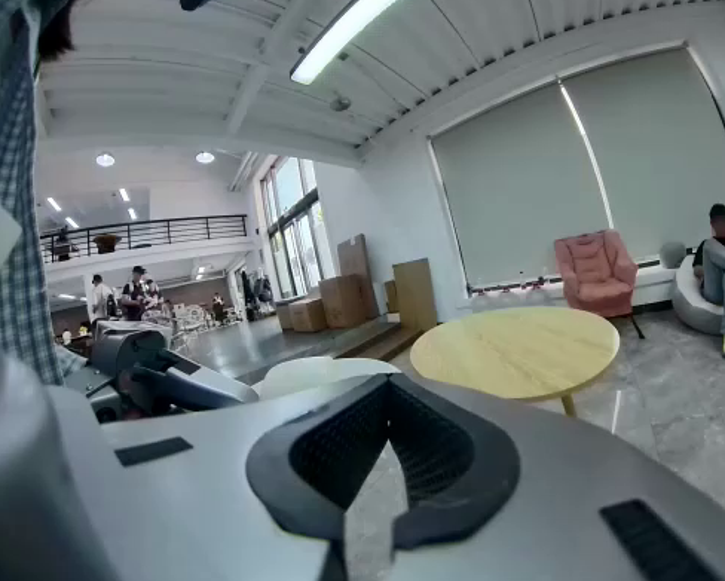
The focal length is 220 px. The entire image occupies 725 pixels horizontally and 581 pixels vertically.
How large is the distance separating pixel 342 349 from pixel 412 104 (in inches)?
118.32

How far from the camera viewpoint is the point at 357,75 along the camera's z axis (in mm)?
1571

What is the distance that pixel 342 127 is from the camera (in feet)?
7.973

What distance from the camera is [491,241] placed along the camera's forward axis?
85.85 inches

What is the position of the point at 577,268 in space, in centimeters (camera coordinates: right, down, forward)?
(182.9, -15.2, 142.4)

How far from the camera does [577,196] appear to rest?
4.681 feet

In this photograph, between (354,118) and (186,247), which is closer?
(354,118)

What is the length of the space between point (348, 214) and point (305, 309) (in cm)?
163.0

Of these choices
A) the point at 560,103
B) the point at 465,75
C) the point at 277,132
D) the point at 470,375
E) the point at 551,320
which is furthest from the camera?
the point at 277,132

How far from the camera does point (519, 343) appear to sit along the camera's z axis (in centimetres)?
47.6

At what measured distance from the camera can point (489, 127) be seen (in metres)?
1.848

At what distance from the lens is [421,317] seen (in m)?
2.809

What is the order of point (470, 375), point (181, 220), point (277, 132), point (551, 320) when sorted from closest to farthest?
point (470, 375), point (551, 320), point (277, 132), point (181, 220)

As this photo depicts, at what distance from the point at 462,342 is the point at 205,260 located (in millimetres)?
7561

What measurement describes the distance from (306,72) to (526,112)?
7.022ft

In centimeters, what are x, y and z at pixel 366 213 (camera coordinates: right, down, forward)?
(4.2, -115.2, 323.3)

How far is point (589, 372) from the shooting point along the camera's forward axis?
27.7 cm

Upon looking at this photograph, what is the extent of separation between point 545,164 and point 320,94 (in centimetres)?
236.6

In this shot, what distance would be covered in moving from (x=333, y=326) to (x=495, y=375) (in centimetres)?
280.4

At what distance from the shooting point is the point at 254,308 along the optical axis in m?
6.088

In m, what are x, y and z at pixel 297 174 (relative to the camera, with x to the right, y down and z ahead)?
(-1.565, -2.671, 4.818)

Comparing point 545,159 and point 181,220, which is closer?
point 545,159
